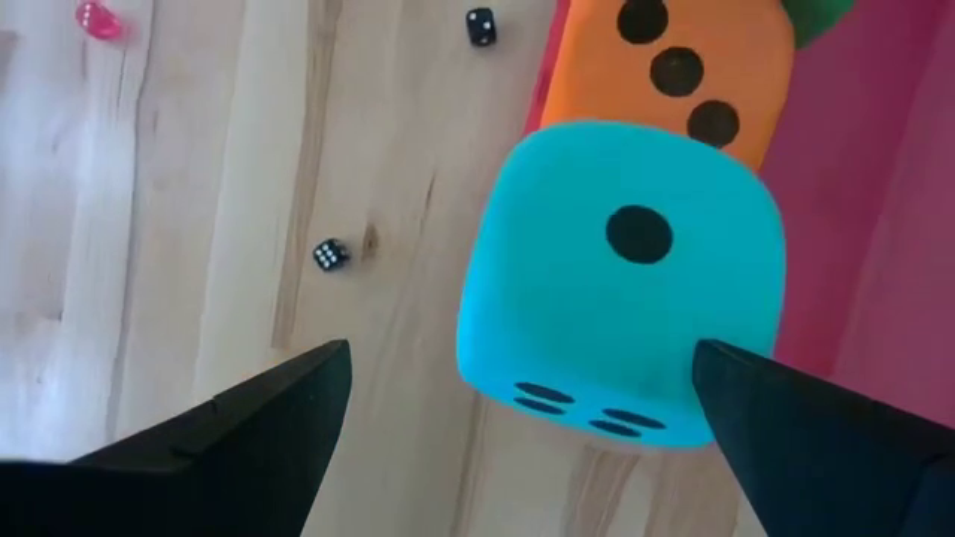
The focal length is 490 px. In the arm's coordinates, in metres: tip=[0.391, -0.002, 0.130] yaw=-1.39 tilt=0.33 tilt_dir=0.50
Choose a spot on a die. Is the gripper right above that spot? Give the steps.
Die: at (628, 266)
Where the gripper would land: (526, 352)
Gap right in the picture ~ 0.024 m
Gap up in the picture ~ 0.021 m
Picture right, in the arm's axes = (cos(yaw), sin(yaw)) = (cos(-1.39), sin(-1.39)) = (0.180, -0.984)
Picture up, in the arm's axes = (-sin(yaw), cos(yaw)) = (0.984, 0.180)
Move = gap right * picture right + gap up * picture up = 0.024 * (0.180, -0.984) + 0.021 * (0.984, 0.180) = (0.025, -0.020) m
Goal = tip + move = (0.391, -0.002) + (0.025, -0.020) = (0.416, -0.022) m
Length of the move = sqrt(0.025**2 + (-0.020)**2) = 0.032 m
Lined up (within 0.02 m)? 0.032 >= 0.02, so no
